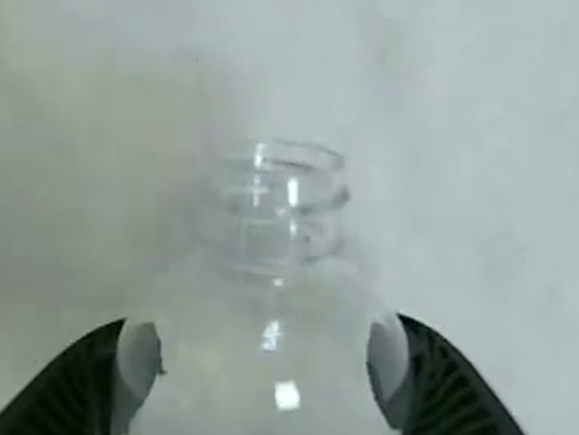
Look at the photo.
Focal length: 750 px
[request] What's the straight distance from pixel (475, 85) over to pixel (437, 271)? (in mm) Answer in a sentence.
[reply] distance from pixel (475, 85) to pixel (437, 271) is roughly 33mm
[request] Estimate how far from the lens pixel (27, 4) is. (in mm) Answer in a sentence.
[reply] The depth of pixel (27, 4) is 114mm.
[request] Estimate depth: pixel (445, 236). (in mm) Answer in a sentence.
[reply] Pixel (445, 236) sits 130mm from the camera.
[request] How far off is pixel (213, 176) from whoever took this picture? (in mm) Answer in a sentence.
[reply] Pixel (213, 176) sits 124mm from the camera.
